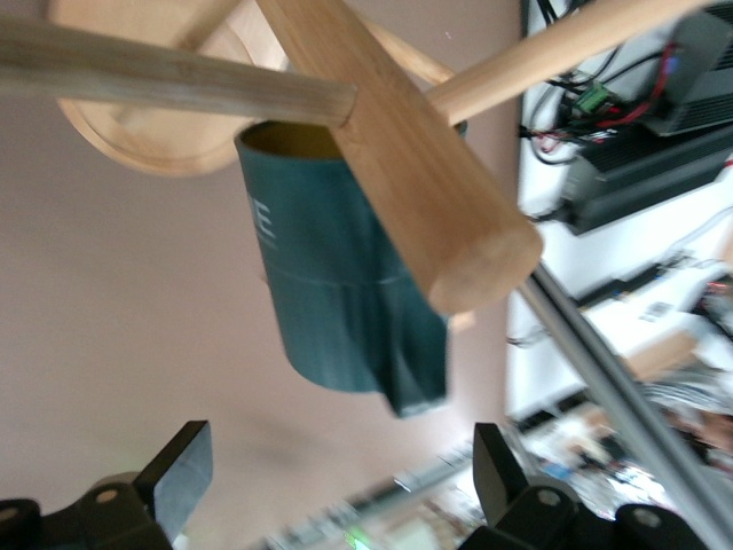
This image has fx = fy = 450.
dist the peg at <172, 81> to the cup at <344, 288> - 73 mm
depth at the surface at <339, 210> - 119 mm
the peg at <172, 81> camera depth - 74 mm
